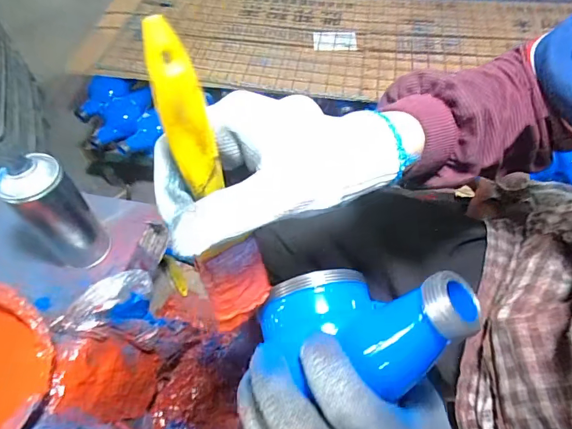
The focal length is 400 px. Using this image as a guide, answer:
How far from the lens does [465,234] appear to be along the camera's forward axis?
0.436 meters

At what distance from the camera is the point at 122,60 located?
0.912m

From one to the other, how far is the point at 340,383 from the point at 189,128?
0.138 m

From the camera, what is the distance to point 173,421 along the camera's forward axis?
0.667 metres

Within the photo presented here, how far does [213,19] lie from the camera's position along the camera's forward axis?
1.005 m

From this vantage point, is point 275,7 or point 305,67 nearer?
point 305,67

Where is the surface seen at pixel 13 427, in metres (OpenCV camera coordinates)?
(-0.253, 0.197, 0.398)

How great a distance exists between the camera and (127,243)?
0.570m

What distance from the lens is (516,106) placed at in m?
0.297

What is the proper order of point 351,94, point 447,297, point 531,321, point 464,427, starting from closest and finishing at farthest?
1. point 447,297
2. point 531,321
3. point 464,427
4. point 351,94

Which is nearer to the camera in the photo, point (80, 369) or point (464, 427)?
point (464, 427)

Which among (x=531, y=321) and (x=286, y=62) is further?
(x=286, y=62)

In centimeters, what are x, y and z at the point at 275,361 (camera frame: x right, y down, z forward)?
(-0.5, 8.0, 22.5)

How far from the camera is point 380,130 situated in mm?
243

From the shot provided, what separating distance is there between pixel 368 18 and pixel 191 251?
3.296ft

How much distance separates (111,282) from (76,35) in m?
0.983

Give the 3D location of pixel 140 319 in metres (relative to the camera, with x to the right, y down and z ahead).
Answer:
(-0.192, 0.139, 0.551)

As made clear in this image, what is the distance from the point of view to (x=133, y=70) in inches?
34.33

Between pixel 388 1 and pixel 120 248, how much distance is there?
36.46 inches

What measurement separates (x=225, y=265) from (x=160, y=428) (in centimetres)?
55.8

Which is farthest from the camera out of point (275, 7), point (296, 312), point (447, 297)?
point (275, 7)

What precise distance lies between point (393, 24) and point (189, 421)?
0.968 metres

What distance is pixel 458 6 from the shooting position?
1.008 metres
